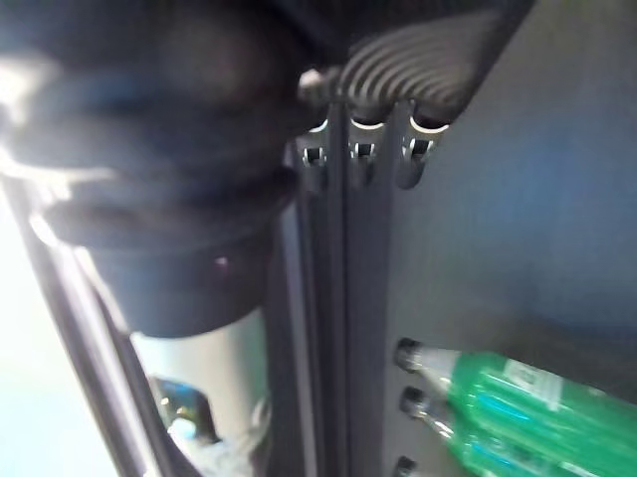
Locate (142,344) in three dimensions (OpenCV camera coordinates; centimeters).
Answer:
(-3.8, 2.1, 6.7)

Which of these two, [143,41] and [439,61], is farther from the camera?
[439,61]

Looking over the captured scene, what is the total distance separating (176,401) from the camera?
76 mm

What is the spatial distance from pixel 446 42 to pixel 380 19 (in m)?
0.015

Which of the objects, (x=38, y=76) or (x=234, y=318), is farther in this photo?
(x=234, y=318)

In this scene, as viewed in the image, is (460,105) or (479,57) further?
(460,105)

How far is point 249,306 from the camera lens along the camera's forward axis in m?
0.072

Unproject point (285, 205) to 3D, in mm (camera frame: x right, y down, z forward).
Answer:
(-6, -9, 62)

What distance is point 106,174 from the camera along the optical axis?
45 mm

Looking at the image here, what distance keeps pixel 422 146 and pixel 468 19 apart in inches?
2.82

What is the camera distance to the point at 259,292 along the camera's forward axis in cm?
7.5

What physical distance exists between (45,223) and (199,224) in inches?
1.01

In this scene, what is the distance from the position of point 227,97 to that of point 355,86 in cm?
3.0

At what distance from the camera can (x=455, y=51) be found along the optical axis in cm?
5.7

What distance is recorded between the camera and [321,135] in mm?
136

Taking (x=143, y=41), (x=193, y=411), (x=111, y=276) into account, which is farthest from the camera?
(x=193, y=411)

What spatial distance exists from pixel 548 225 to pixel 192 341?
0.357 meters

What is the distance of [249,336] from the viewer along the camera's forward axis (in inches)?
3.01

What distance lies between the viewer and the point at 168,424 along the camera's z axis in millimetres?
82

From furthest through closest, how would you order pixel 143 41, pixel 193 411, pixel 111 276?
pixel 193 411
pixel 111 276
pixel 143 41

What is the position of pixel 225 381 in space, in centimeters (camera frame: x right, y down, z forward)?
(-2.3, 3.4, 7.9)

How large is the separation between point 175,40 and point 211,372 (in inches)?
2.70

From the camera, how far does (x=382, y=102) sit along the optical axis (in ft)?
0.217
